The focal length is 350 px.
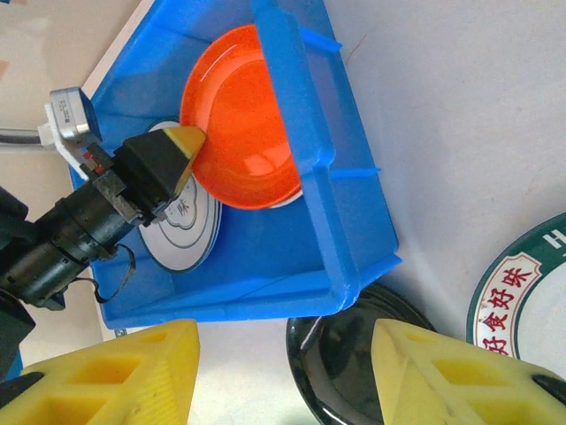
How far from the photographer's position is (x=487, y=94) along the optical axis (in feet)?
0.671

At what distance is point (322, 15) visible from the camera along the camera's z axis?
0.261 m

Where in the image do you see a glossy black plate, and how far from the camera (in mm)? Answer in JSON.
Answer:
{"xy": [345, 363], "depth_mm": 292}

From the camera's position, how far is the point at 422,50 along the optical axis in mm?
227

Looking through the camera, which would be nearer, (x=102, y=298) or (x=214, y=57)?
(x=214, y=57)

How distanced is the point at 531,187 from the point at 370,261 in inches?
3.93

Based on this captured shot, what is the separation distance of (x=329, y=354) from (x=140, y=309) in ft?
0.778

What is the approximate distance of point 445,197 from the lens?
22.8 cm

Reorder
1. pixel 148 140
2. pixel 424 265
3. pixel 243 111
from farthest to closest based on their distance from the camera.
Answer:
1. pixel 243 111
2. pixel 148 140
3. pixel 424 265

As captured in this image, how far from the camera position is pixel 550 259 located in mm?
186

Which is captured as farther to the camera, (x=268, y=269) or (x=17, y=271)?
(x=268, y=269)

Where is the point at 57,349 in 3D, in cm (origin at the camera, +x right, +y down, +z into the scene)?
(-46.0, 28.2, 70.8)

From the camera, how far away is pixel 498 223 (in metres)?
0.209

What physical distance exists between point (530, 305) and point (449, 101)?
130 mm

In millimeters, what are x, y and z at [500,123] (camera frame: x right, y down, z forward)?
(129, -52, 202)

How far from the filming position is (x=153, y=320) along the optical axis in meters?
0.322

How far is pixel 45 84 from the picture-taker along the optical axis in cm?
59.6

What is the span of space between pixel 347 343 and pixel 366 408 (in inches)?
2.16
